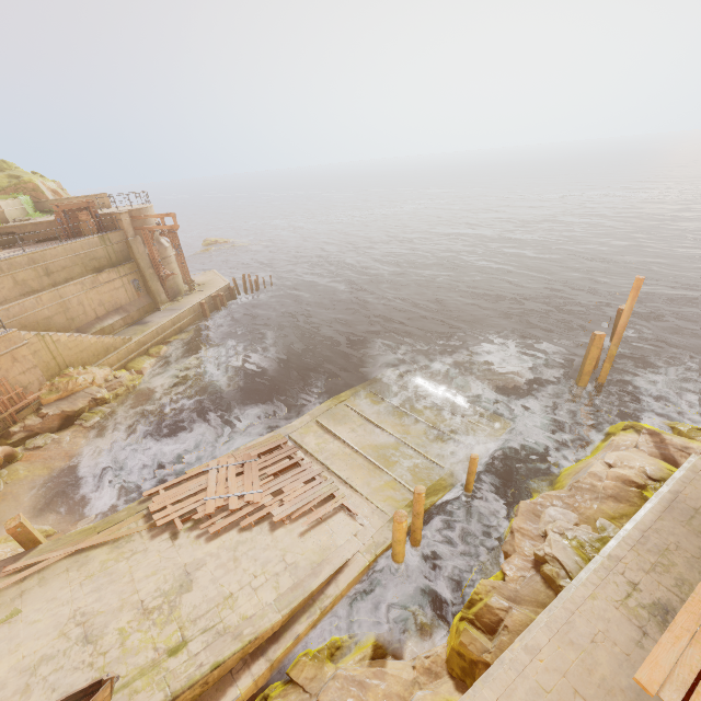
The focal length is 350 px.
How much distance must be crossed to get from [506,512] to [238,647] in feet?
30.1

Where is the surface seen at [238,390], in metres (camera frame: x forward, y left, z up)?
(19.67, 6.30, -2.24)

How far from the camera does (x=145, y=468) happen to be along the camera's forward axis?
15.2m

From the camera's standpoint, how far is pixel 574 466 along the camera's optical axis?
12.2 m

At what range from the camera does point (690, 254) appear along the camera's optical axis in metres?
34.9

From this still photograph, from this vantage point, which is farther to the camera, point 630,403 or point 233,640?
point 630,403

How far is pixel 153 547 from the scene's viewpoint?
1005cm

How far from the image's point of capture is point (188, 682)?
7.18 metres

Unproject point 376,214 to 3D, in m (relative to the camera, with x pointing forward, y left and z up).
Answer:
(78.00, -5.73, 30.35)

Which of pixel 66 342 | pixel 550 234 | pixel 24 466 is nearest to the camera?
pixel 24 466

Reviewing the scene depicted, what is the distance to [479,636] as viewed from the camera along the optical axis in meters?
7.55

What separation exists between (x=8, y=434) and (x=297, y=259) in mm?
36703

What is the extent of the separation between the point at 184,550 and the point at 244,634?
3.11 m

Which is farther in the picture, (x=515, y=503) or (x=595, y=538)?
(x=515, y=503)

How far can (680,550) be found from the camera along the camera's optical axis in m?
7.05

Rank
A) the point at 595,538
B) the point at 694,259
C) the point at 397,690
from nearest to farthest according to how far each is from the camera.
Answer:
the point at 397,690
the point at 595,538
the point at 694,259

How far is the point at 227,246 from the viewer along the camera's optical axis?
2147 inches

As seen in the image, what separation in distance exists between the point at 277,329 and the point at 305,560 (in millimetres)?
19897

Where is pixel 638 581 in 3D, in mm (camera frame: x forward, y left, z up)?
(6633, -5441, -4363)

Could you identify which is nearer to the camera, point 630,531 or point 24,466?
point 630,531

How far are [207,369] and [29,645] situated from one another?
15445 millimetres

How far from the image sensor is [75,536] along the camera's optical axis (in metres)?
10.2

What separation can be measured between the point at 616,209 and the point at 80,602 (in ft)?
254
